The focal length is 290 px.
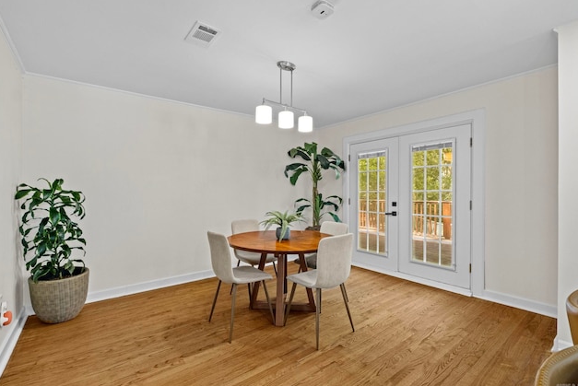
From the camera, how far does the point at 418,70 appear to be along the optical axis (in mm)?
2816

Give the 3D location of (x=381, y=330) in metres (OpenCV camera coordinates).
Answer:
(0.82, 1.22, 2.52)

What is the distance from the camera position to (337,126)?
4.96m

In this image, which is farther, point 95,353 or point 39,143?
point 39,143

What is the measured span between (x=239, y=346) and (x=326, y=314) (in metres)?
0.97

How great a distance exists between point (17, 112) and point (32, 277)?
4.98 feet

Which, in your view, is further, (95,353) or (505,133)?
(505,133)

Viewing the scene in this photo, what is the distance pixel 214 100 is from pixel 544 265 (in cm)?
412

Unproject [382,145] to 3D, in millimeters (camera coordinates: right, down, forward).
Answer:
(1404, -722, 4290)

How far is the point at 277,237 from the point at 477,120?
8.68 ft

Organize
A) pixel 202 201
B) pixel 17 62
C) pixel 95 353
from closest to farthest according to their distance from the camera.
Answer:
pixel 95 353 → pixel 17 62 → pixel 202 201

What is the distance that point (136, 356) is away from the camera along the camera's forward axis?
2148 millimetres

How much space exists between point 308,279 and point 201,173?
233 cm

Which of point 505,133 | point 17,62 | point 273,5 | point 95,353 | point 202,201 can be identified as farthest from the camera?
point 202,201

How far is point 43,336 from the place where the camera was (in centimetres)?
241

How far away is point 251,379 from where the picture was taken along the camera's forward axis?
1874mm

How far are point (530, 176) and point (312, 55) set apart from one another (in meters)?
2.51

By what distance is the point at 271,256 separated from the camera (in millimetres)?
3521

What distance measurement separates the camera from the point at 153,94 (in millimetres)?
3512

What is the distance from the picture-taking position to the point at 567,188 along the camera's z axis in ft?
6.94

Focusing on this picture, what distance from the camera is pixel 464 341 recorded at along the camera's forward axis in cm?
233

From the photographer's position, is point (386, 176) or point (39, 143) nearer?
point (39, 143)

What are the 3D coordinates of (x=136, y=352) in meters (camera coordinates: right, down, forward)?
(-1.17, 1.23, 2.20)
